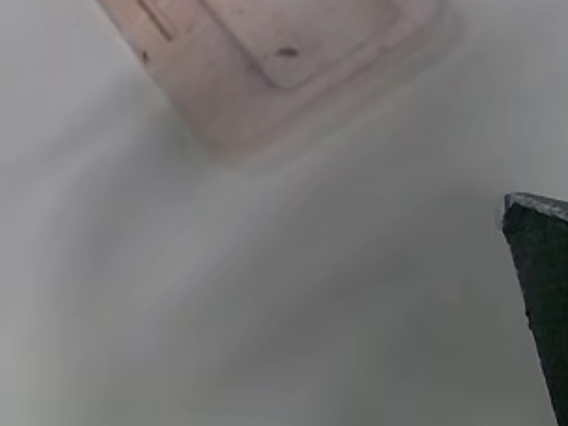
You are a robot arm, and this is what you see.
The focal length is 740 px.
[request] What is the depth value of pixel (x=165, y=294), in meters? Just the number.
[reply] 0.144
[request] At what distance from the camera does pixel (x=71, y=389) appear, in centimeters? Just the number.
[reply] 13.7
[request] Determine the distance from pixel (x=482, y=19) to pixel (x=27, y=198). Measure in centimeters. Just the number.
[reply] 10.2
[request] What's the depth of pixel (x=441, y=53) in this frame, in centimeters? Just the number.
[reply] 15.2
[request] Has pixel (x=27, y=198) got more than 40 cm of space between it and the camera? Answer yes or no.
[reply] No.
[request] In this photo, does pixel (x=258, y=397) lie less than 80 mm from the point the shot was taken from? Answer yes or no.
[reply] No.
